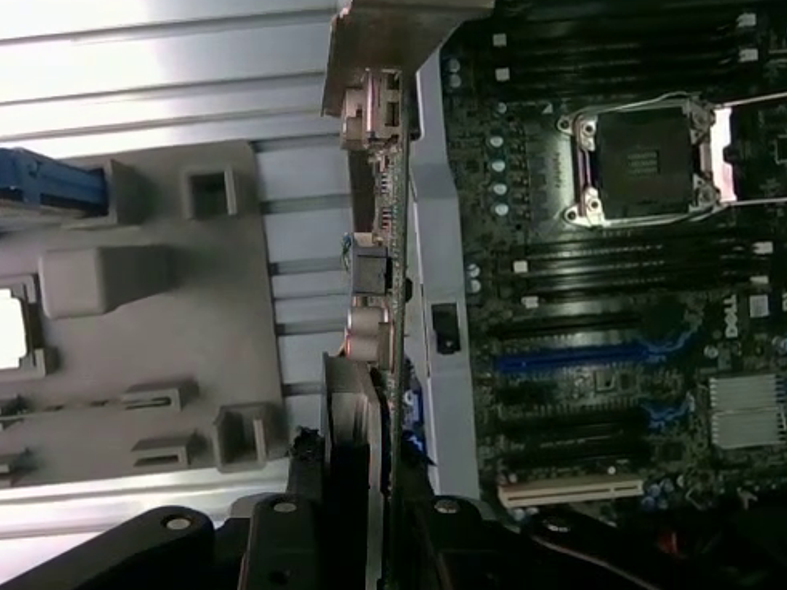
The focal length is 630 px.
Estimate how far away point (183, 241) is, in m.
0.403
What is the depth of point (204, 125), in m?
0.406
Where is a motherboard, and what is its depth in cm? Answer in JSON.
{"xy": [645, 162], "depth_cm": 38.5}
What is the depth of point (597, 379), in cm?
39.2
